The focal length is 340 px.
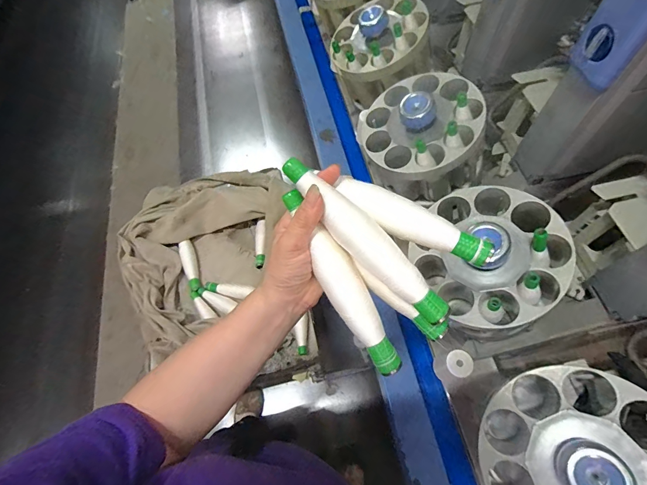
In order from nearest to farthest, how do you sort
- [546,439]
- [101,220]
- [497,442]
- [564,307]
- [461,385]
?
[546,439]
[497,442]
[564,307]
[461,385]
[101,220]

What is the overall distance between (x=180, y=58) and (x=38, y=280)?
1.46 meters

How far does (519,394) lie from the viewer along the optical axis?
0.62 metres

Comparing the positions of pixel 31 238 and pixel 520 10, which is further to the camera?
pixel 31 238

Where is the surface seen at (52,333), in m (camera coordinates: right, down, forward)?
(-1.066, 0.361, 1.331)

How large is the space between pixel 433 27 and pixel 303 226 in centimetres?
104.8

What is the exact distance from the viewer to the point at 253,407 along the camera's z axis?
1.14m

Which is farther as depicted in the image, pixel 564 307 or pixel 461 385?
pixel 461 385

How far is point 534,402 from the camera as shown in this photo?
600 mm

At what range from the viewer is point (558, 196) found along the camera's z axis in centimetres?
79.7

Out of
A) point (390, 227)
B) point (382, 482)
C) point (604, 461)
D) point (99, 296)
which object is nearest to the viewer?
point (390, 227)

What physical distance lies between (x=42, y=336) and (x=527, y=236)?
5.442ft

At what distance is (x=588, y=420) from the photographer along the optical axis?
1.451ft

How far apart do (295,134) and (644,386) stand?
1.66m

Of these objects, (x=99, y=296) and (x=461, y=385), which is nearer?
(x=461, y=385)

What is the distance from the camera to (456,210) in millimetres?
638

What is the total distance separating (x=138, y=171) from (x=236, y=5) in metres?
1.47

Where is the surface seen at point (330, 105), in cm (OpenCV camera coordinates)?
(3.2, -60.2, 148.2)

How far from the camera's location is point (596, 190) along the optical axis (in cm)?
61.6

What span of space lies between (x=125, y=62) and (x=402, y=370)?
2211 mm

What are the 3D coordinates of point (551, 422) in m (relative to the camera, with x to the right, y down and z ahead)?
(0.306, 0.242, 0.454)

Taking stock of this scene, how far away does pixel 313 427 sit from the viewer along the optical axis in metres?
1.25

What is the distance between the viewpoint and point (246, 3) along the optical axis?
2368 millimetres
